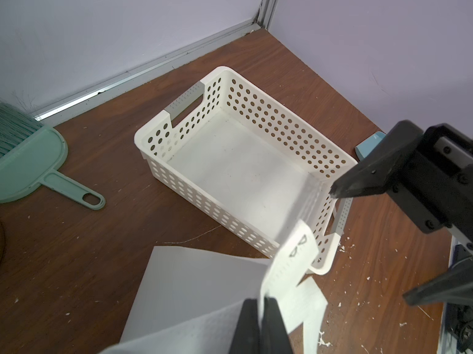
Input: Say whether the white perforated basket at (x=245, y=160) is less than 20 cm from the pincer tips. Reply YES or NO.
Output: NO
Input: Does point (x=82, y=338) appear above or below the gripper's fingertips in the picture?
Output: Below
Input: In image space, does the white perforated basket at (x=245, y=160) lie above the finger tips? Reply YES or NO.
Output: YES
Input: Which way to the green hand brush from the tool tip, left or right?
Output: Left
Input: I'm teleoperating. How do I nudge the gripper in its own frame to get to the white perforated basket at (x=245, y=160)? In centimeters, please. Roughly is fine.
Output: 3 cm left, 5 cm down, 31 cm forward
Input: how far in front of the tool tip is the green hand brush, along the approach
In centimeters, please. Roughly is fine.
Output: 20 cm
